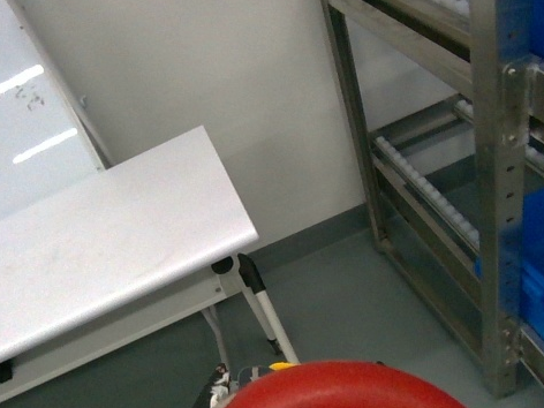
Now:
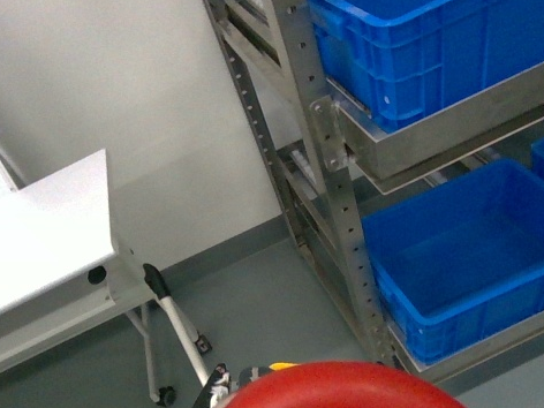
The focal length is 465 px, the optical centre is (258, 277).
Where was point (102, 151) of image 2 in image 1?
[201, 128]
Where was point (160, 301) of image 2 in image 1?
[254, 295]
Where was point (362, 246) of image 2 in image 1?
[516, 239]
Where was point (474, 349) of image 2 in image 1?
out of view
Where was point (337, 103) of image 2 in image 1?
[535, 66]
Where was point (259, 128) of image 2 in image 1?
[355, 108]
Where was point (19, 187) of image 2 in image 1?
[105, 165]
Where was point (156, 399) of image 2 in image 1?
hidden
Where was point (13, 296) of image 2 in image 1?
[136, 285]
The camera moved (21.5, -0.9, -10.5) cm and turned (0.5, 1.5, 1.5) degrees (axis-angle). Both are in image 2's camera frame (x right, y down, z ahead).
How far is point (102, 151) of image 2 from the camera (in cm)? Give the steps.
Match in image 1: (201, 128)
Lens distortion: small
Without the rotation = (201, 128) rotated by (-0.5, -1.5, -1.5) degrees = (185, 134)
Disparity in x = 185 - 102 = 83 px
Pixels from centre = 185 - 258 = -73 px
Depth = (focal length * move right - pixels from centre * move ahead) / disparity = (465 * 21.5 - (-73) * (-10.5)) / 83 = (9997.5 - 766.5) / 83 = 9231 / 83 = 111.2 cm
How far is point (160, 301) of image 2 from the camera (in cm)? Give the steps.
Match in image 1: (254, 295)
Lens distortion: small
Without the rotation = (254, 295) rotated by (-0.5, -1.5, -1.5) degrees = (242, 299)
Disparity in x = 242 - 160 = 82 px
Pixels from centre = 242 - 258 = -16 px
Depth = (focal length * move right - pixels from centre * move ahead) / disparity = (465 * 21.5 - (-16) * (-10.5)) / 82 = (9997.5 - 168) / 82 = 9829.5 / 82 = 119.9 cm
